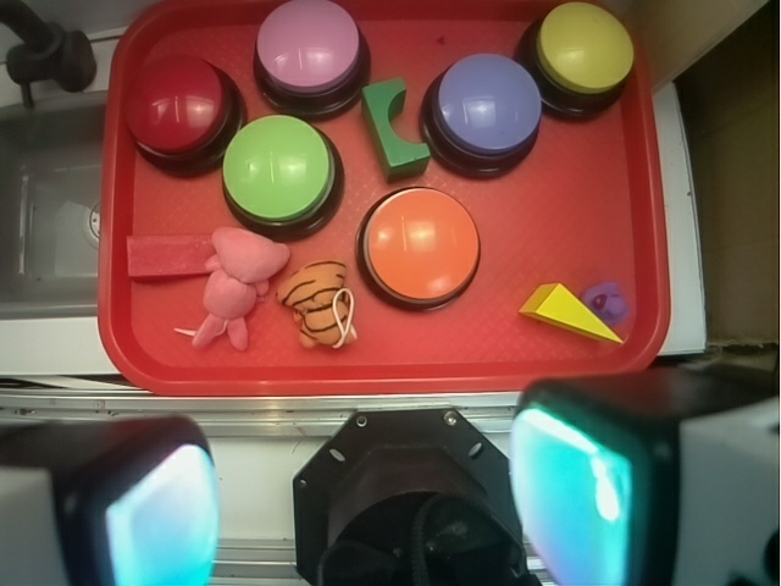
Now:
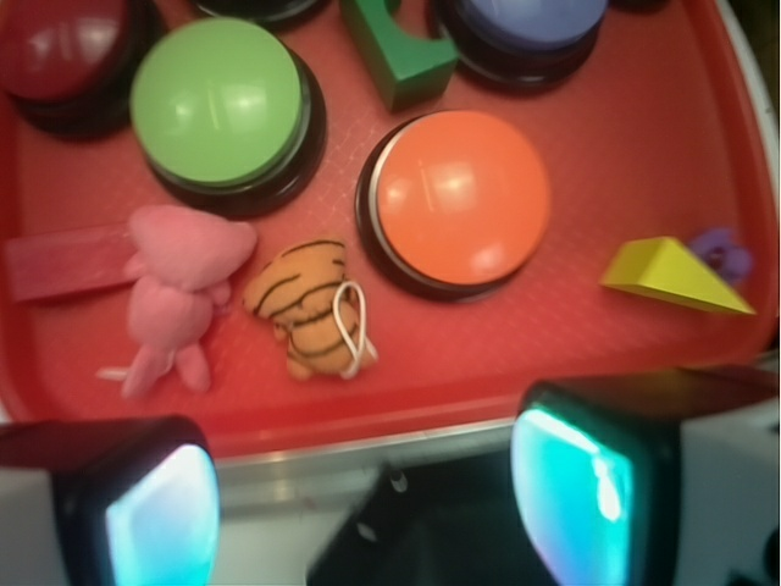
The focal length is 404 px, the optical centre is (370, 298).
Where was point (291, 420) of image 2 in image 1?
[296, 376]
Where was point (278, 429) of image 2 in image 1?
[288, 381]
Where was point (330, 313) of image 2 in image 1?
[330, 306]
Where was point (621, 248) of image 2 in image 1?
[536, 288]
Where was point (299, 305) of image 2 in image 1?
[312, 299]
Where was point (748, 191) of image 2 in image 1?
[642, 257]
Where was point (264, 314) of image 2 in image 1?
[289, 303]
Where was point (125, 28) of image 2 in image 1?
[220, 110]
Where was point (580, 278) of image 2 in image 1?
[504, 306]
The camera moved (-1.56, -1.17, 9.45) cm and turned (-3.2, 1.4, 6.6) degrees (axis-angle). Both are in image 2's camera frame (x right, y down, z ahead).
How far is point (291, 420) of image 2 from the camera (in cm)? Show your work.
Match in image 1: (296, 376)
Lens distortion: small
With the camera's turn undone = (296, 376) rotated by (3.2, -1.4, -6.6) degrees = (295, 362)
Parallax in y = 362 − 420 = -58 px
Pixels from centre = 362 − 298 = 64 px
Depth = (focal length × move down − pixels from centre × move ahead) ÷ parallax = (404 × (-1.17) − 64 × 9.45) ÷ (-58) = (-472.68 − 604.8) ÷ (-58) = -1077.48 ÷ (-58) = 18.6 cm
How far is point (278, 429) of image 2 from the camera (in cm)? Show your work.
Match in image 1: (288, 381)
Lens distortion: small
With the camera's turn undone = (288, 381) rotated by (3.2, -1.4, -6.6) degrees = (287, 367)
Parallax in y = 367 − 429 = -62 px
Pixels from centre = 367 − 298 = 69 px
Depth = (focal length × move down − pixels from centre × move ahead) ÷ parallax = (404 × (-1.17) − 69 × 9.45) ÷ (-62) = (-472.68 − 652.05) ÷ (-62) = -1124.73 ÷ (-62) = 18.1 cm
